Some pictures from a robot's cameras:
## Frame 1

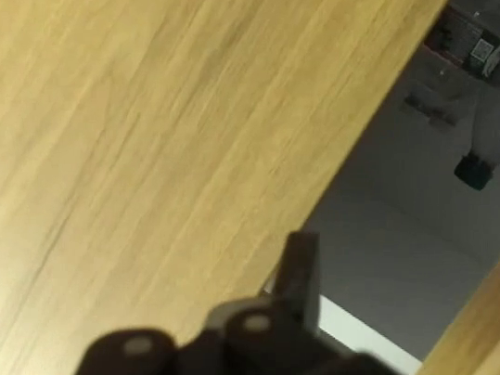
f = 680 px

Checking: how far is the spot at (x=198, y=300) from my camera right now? 38.3 cm.
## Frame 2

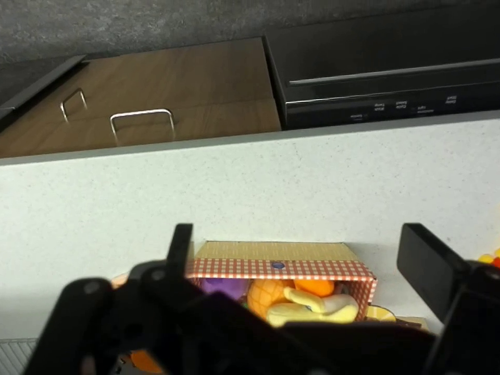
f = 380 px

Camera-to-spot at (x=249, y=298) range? 59.9 cm.
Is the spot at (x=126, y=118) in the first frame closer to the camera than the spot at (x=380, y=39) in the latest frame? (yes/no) Yes.
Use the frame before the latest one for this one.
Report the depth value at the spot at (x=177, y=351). 11.6 cm.
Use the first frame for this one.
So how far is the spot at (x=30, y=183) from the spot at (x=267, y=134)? 14.2 cm.
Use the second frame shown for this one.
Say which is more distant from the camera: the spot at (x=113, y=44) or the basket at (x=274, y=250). The spot at (x=113, y=44).
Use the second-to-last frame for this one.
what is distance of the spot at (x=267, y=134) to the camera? 35.2 cm.
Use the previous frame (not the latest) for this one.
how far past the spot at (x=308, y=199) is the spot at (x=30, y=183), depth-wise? 5.6 cm.
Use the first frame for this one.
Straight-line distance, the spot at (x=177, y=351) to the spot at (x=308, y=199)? 23.9 cm.
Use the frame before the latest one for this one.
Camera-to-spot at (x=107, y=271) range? 39.9 cm.
